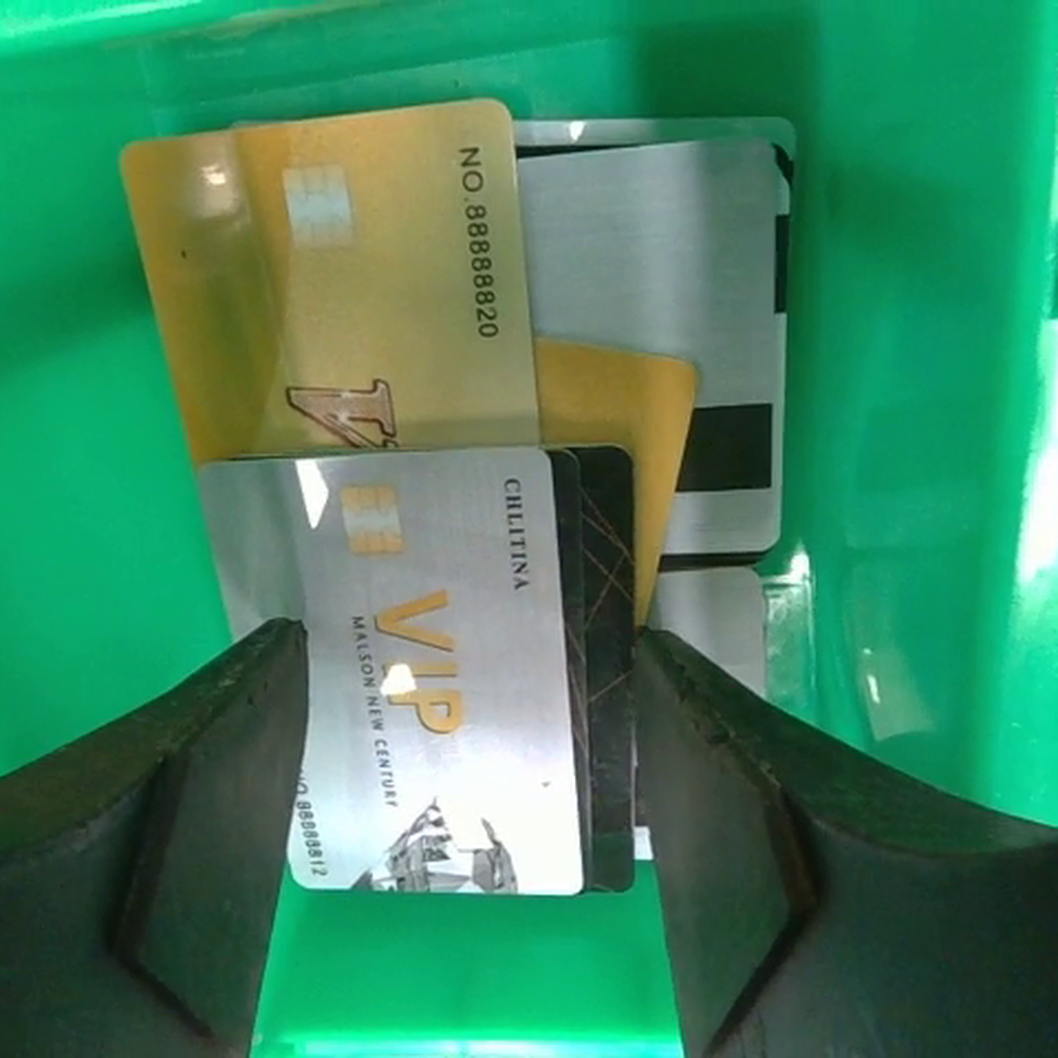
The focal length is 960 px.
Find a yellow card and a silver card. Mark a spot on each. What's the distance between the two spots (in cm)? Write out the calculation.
Yellow card: pixel (329, 230), depth: about 12.8 cm
Silver card: pixel (389, 545), depth: about 14.4 cm
Gap in the image plane: about 4.3 cm
Depth gap = 14.4 - 12.8 = 1.6 cm
Straight-line distance = sqrt(gap in the image plane^2 + depth gap^2) = sqrt(4.3^2 + 1.6^2) = 4.6 cm
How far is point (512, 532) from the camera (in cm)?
14.0
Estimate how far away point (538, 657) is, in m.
0.15
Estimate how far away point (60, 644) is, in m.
0.12
